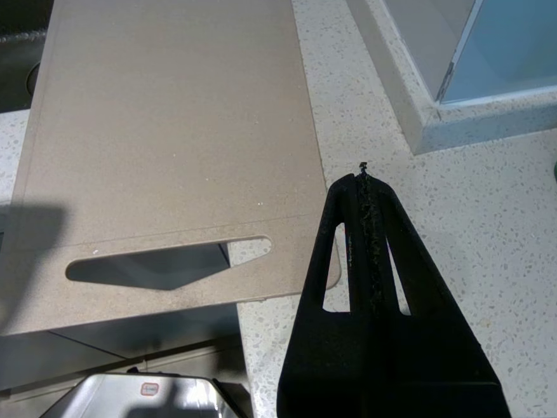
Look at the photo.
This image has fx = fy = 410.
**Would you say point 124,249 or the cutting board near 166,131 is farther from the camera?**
The cutting board near 166,131.

